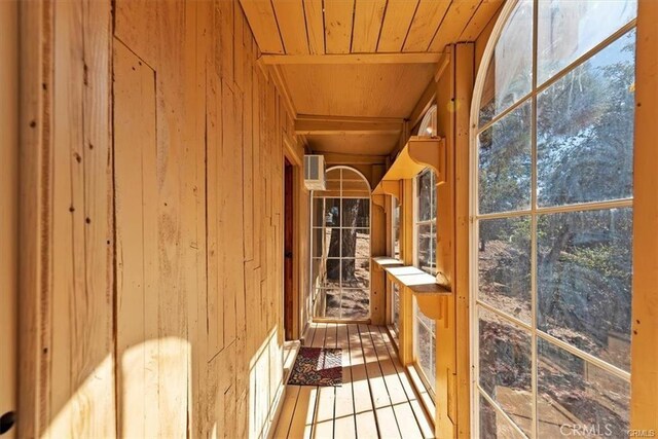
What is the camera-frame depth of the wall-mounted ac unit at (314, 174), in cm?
296.9
